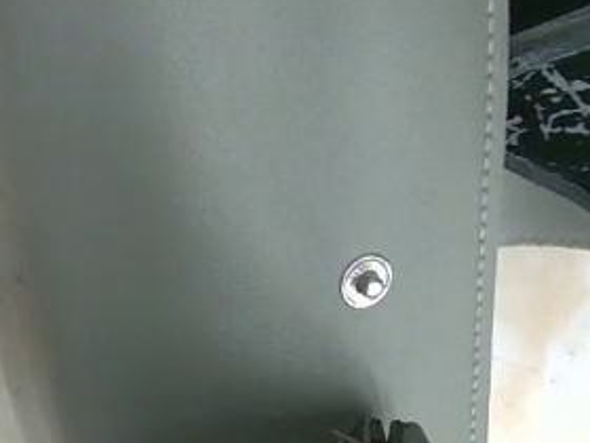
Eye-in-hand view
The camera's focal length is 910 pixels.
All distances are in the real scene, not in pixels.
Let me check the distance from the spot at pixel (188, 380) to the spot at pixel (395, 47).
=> 5.5 centimeters
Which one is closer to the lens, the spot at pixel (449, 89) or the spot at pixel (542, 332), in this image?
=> the spot at pixel (449, 89)
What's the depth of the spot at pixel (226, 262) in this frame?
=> 12.9 centimeters
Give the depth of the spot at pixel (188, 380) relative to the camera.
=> 13.1 centimeters
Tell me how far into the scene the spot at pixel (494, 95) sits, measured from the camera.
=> 13.6 centimeters
